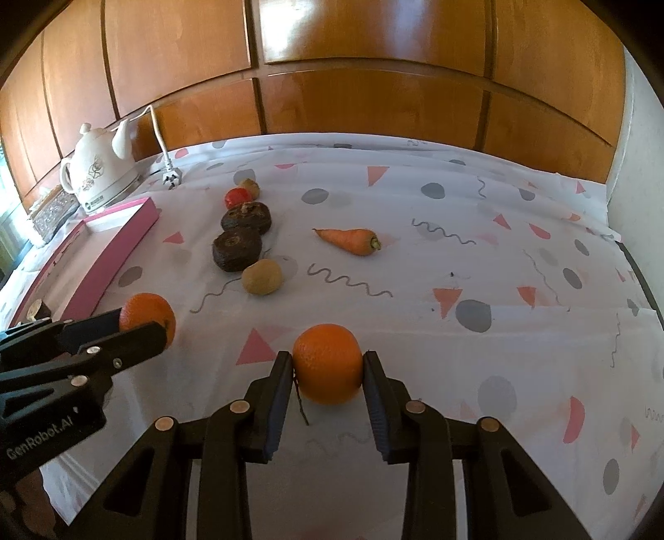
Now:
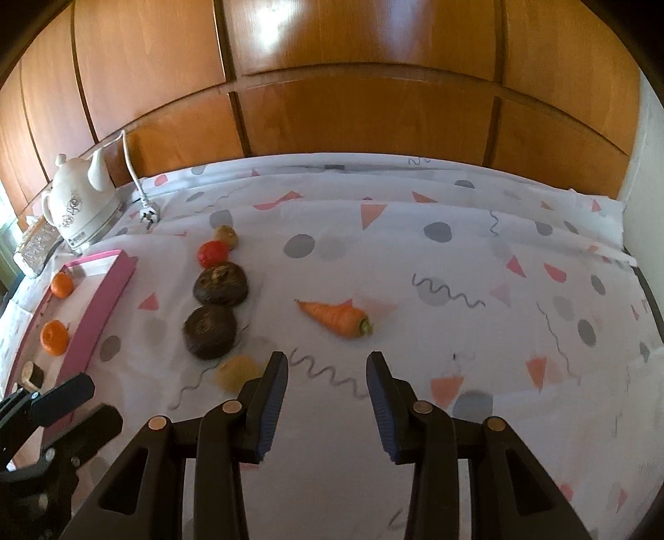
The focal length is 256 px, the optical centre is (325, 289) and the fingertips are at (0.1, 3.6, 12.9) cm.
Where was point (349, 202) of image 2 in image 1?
[357, 165]
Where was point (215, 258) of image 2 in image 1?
[241, 201]
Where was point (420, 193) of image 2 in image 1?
[418, 165]
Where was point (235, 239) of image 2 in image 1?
[258, 190]
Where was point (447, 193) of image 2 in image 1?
[441, 166]
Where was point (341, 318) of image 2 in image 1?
[354, 237]
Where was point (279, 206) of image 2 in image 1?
[296, 166]
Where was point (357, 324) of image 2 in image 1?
[367, 241]
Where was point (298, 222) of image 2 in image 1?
[313, 179]
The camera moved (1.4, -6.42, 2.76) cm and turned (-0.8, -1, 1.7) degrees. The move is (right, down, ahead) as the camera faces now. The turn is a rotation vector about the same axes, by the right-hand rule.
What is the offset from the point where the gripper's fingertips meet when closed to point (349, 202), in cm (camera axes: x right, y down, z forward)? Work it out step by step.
In image 1: (357, 165)
Lens distortion: too large to triangulate
Depth ≈ 24.2 cm
Right of the camera ≈ 2.3 cm
Down from the camera ≈ -8.6 cm
From the fingertips = (right, down, depth) − fingertips = (2.3, -8.6, 24.2) − (0.1, 3.6, 12.9) = (2.2, -12.2, 11.3) cm
Is that point where the fingertips would close? no
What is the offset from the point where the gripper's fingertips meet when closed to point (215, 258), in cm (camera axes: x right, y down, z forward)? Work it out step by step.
In image 1: (241, 201)
Lens distortion: too large to triangulate
Depth ≈ 21.8 cm
Right of the camera ≈ -10.2 cm
Down from the camera ≈ -2.8 cm
From the fingertips = (right, down, depth) − fingertips = (-10.2, -2.8, 21.8) − (0.1, 3.6, 12.9) = (-10.3, -6.4, 8.9) cm
Is that point where the fingertips would close? no
